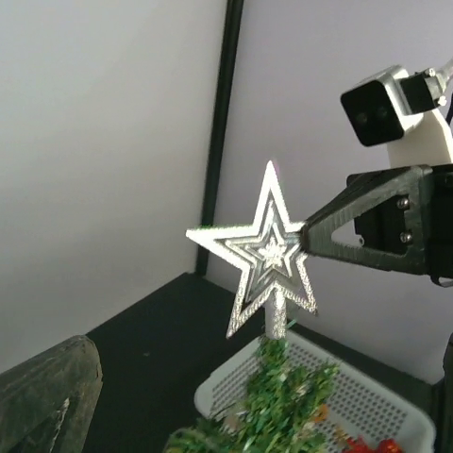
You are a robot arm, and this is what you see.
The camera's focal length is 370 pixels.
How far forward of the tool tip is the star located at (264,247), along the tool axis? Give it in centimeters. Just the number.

10.3

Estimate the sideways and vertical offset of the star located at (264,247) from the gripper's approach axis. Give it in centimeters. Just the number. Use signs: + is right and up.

[-0.6, -2.4]

